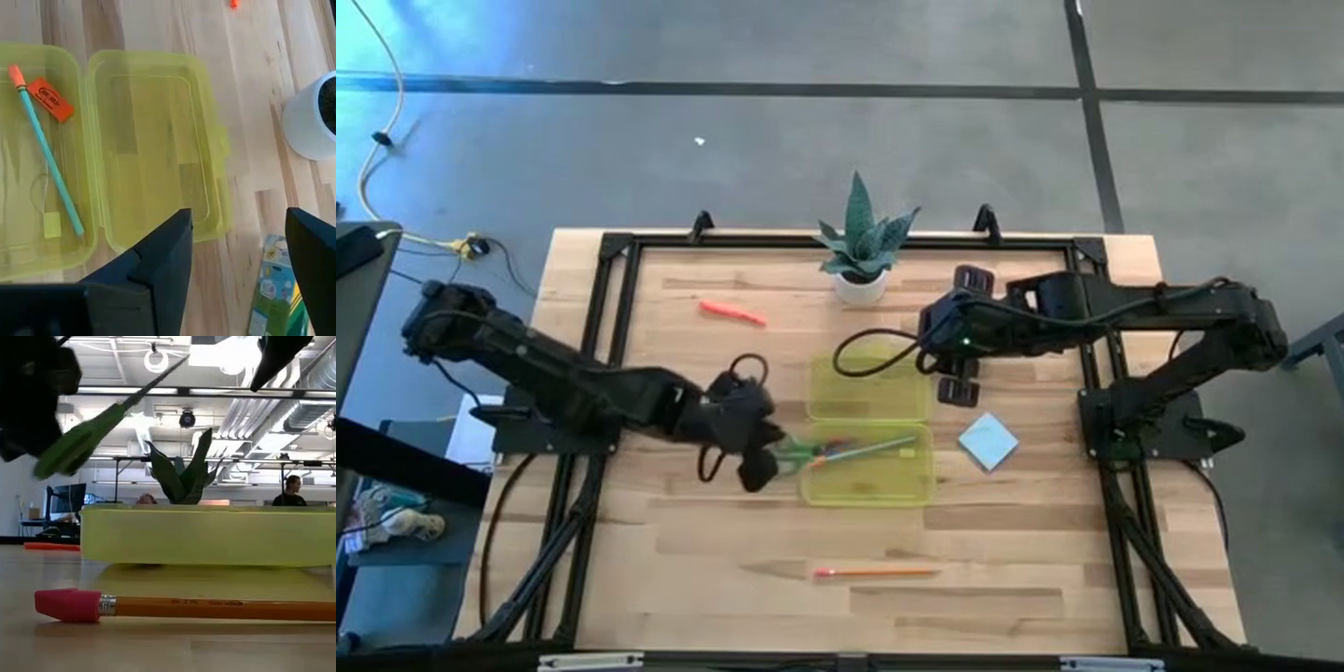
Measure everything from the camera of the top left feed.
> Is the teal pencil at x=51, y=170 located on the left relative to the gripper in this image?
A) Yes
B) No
A
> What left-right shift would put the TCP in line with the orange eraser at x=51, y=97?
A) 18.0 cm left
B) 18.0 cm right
A
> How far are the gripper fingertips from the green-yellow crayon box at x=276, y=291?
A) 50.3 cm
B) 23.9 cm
B
